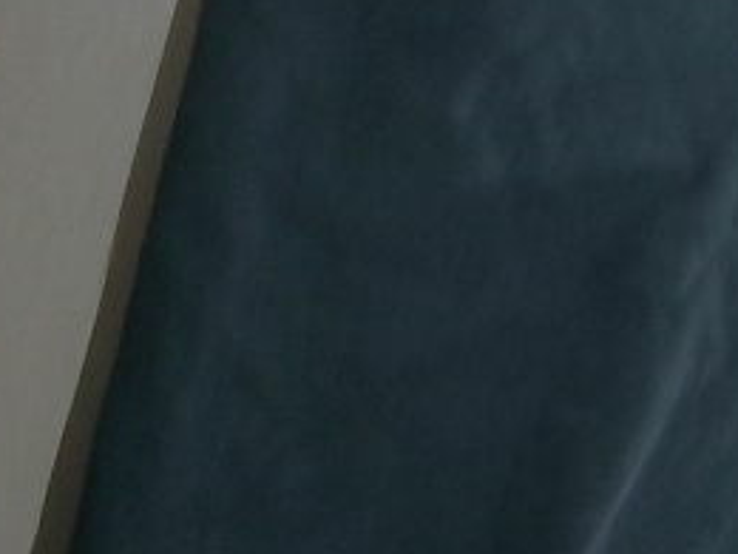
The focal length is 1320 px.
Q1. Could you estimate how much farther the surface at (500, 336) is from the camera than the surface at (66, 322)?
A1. Approximately 59 millimeters

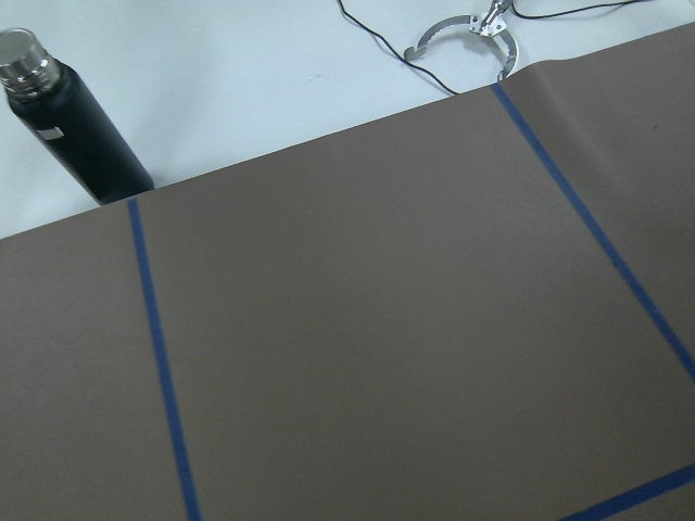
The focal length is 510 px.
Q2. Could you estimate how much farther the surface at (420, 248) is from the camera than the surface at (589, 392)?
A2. Approximately 64 millimeters

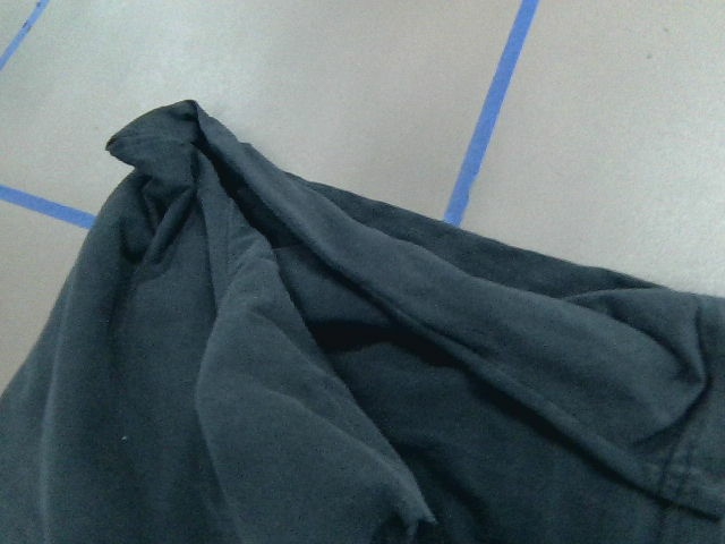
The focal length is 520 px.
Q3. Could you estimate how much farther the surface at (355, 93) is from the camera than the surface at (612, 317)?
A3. Approximately 106 millimeters

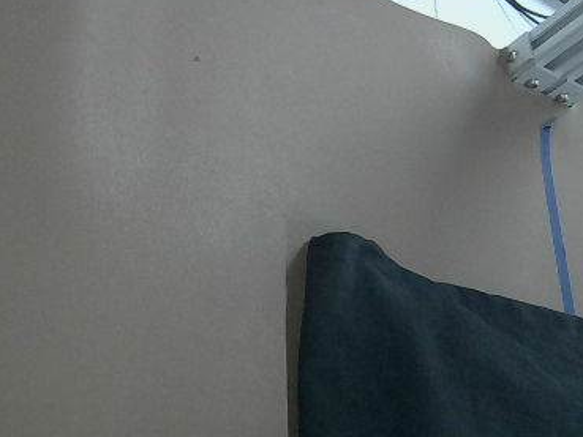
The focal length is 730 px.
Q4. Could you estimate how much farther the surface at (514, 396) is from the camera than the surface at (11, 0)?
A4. Approximately 59 millimeters

